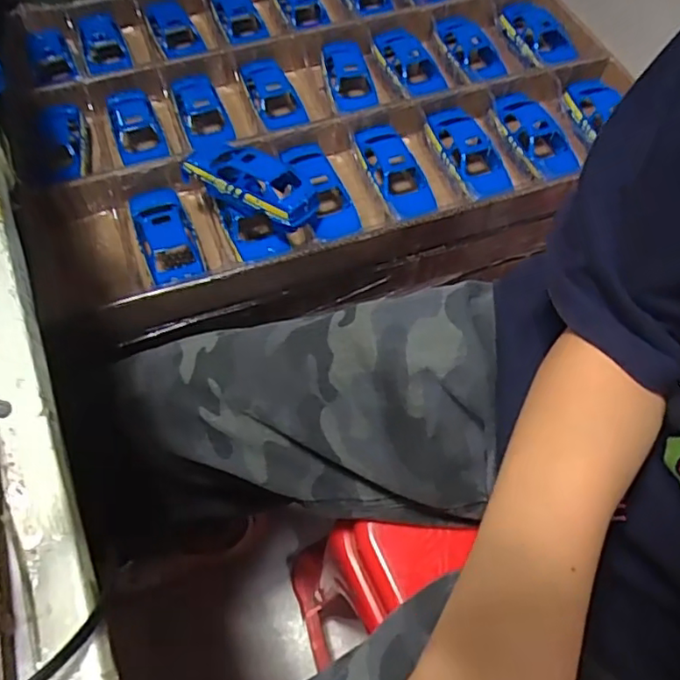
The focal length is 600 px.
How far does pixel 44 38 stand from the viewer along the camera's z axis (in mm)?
663

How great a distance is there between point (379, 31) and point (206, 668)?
34.86 inches

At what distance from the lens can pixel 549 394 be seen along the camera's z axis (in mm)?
283

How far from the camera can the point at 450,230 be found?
0.57 metres

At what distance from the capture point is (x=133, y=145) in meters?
0.65

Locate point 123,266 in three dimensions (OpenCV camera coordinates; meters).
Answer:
(-0.197, -0.067, 0.548)

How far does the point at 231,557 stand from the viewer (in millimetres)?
892

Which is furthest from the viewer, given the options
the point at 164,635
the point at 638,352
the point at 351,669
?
the point at 164,635

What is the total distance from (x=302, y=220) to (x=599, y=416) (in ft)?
1.09

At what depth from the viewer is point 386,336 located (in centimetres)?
46.2

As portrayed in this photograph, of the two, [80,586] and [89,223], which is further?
[89,223]

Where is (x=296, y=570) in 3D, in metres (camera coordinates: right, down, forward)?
(-0.065, 0.348, 0.904)

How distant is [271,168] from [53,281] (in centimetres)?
21.1

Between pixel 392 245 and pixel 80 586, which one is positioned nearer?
pixel 80 586

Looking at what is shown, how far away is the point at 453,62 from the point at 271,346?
42.5cm

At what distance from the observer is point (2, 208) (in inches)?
11.86

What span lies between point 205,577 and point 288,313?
1.641 ft

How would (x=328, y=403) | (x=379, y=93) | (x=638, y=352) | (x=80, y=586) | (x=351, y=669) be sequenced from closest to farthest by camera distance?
(x=80, y=586) → (x=638, y=352) → (x=351, y=669) → (x=328, y=403) → (x=379, y=93)

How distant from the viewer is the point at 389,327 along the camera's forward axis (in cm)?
46.7

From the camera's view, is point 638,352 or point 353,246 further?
point 353,246

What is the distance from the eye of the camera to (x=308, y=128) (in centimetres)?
60.4

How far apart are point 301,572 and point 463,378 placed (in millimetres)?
593

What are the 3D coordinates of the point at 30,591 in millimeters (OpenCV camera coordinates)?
(-108, 88, 209)
